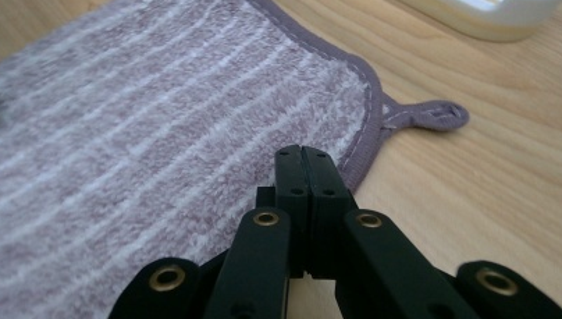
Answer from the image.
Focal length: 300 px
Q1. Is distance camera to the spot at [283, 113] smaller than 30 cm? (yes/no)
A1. yes

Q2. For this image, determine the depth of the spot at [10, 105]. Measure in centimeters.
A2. It's roughly 12.5 cm from the lens.

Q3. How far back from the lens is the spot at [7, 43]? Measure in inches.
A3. It's 5.8 in away.

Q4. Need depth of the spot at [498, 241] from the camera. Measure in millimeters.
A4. The depth is 110 mm.

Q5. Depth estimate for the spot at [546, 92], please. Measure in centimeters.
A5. Around 15.1 cm.

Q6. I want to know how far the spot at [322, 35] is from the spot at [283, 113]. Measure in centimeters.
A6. About 6.7 cm apart.

